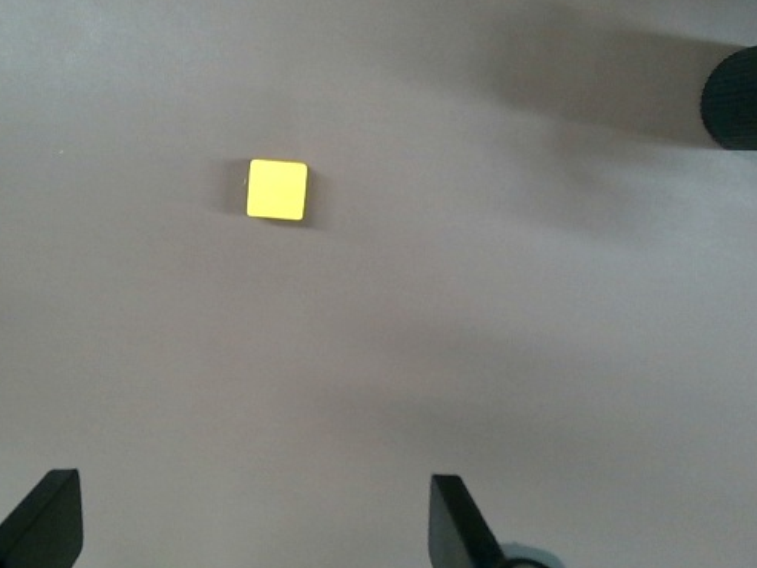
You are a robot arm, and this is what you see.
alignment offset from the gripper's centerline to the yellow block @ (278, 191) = left by 0.5 cm, then up by 8.9 cm
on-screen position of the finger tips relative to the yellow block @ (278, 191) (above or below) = below
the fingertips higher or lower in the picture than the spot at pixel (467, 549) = higher
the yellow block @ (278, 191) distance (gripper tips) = 38.3 cm
